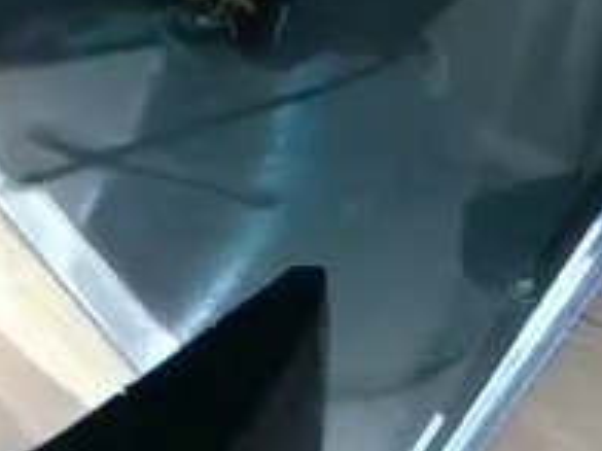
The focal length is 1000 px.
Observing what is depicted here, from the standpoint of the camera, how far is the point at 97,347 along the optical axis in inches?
7.43

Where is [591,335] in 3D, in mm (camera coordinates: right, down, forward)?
(34, 13, 115)

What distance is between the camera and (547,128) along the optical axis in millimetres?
111

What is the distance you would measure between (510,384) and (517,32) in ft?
0.146

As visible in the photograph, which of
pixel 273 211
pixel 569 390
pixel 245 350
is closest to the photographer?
pixel 245 350

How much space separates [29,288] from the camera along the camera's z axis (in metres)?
0.200

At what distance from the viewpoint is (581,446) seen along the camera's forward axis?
0.120 meters

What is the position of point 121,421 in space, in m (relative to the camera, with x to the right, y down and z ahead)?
(-0.012, 0.014, 0.074)

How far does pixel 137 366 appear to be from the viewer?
7.13 inches

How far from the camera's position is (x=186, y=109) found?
154mm

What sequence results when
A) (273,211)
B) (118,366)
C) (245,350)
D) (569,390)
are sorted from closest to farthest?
1. (245,350)
2. (569,390)
3. (273,211)
4. (118,366)

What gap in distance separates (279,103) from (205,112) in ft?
0.052

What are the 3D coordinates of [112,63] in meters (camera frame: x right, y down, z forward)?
(-0.030, -0.026, 0.164)

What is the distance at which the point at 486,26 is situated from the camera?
0.372ft

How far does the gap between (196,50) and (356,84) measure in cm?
3.1

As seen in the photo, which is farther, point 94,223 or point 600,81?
point 94,223

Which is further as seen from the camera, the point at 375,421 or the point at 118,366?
the point at 118,366

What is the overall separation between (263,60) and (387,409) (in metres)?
0.052

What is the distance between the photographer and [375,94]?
128mm

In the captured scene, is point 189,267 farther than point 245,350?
Yes

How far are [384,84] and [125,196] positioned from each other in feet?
0.200

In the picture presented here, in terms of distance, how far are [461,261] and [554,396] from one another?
0.066 feet

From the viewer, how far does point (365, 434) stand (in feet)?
0.477
